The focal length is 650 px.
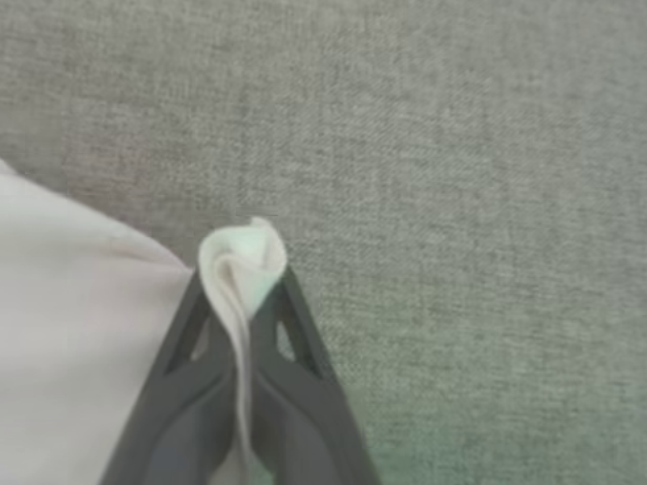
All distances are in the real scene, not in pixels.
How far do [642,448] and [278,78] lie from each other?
0.101 metres

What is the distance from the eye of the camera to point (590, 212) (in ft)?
0.492

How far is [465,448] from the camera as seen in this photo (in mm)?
127

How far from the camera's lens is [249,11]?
138 mm

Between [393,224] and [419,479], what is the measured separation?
0.151 feet

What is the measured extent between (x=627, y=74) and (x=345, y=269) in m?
0.093

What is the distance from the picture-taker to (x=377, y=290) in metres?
0.129

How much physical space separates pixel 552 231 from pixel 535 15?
0.186 ft

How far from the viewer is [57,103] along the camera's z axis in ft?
0.388

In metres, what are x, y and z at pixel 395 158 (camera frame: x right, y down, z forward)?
(0.015, -0.018, 0.139)

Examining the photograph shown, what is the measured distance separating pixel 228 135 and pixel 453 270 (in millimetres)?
52

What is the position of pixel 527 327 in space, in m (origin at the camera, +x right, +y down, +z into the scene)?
(0.039, 0.016, 0.137)

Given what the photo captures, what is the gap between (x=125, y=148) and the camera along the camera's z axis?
121 millimetres

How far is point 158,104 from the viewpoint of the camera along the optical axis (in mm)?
125

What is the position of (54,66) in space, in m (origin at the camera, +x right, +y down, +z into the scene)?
(-0.052, -0.034, 0.120)

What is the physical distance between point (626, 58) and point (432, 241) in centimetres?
7.8

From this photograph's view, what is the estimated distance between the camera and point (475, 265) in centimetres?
13.7

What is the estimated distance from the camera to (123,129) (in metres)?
0.121
